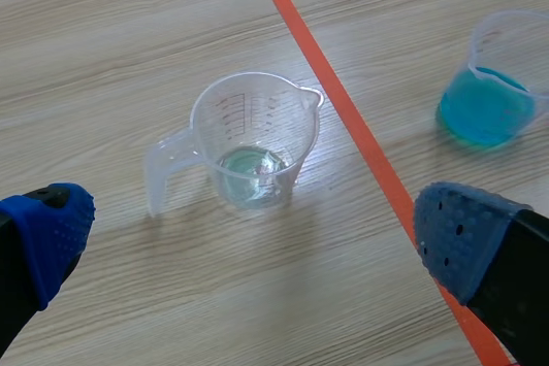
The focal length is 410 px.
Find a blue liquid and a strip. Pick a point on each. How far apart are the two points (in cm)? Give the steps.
Blue liquid: pixel (483, 110), depth ≈ 34.6 cm
Strip: pixel (485, 345), depth ≈ 30.0 cm
Offset across the image ≈ 18.7 cm
Depth offset = 34.6 − 30.0 = 4.6 cm
Distance = √(offset across the image² + depth offset²) = √(18.7² + 4.6²) = 19.3 cm
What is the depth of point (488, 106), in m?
0.34
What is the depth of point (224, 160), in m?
0.38
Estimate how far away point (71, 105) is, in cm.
41.5
